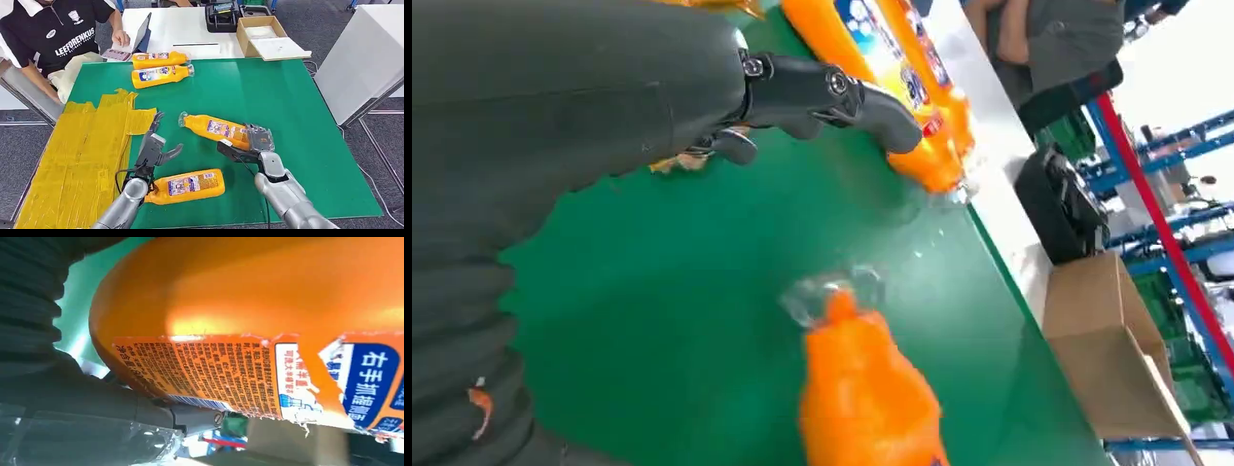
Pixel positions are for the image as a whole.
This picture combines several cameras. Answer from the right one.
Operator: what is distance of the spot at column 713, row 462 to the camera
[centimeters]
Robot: About 24.3 cm from the camera.
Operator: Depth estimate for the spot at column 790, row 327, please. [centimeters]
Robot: 32.0 cm, roughly.
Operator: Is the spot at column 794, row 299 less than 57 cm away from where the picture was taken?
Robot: Yes.
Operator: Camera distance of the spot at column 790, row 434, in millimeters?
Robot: The spot at column 790, row 434 sits about 286 mm away.
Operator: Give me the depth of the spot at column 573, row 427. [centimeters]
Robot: It's about 20.3 cm away.
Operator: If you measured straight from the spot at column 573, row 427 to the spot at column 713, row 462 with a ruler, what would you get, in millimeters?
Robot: I get 78 mm.
